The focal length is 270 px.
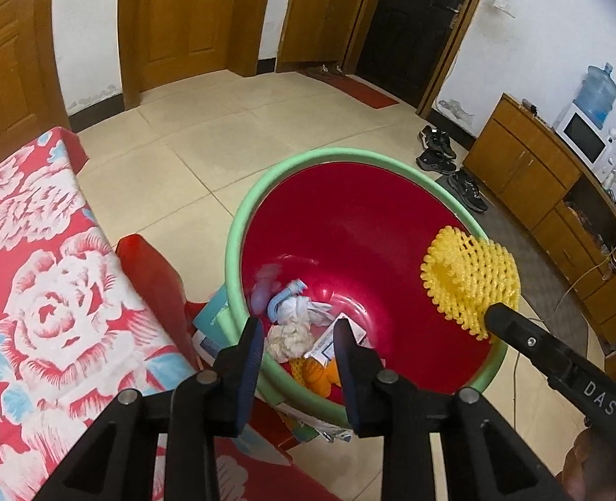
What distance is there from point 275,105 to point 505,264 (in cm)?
158.0

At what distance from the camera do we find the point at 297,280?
39.3cm

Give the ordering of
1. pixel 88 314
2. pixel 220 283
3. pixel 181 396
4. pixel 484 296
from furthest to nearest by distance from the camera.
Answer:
pixel 220 283 → pixel 484 296 → pixel 88 314 → pixel 181 396

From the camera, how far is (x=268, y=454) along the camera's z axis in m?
0.091

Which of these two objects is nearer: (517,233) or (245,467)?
(245,467)

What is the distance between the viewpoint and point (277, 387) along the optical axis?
148mm

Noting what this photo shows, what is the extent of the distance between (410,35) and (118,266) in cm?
251.4

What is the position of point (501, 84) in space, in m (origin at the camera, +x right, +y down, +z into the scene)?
(1.356, -1.160, 1.264)

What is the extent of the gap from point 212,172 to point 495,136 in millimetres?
1446

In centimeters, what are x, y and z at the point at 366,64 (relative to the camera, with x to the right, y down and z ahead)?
(55.5, -173.9, 207.6)

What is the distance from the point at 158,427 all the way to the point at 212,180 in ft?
3.316

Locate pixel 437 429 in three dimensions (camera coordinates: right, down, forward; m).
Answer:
(0.040, 0.055, 0.063)

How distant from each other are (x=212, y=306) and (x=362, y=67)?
8.506 feet

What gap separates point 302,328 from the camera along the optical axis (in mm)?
362

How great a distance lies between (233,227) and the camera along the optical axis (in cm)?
19.2

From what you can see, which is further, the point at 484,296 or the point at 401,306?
the point at 401,306

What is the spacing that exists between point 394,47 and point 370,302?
93.58 inches

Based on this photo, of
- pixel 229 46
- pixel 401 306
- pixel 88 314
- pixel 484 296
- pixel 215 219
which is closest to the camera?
pixel 88 314

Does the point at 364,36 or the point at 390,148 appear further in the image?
the point at 364,36

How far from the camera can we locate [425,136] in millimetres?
1488

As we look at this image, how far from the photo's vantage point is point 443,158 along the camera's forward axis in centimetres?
128.2

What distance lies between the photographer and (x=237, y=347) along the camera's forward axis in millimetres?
95

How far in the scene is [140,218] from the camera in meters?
0.800
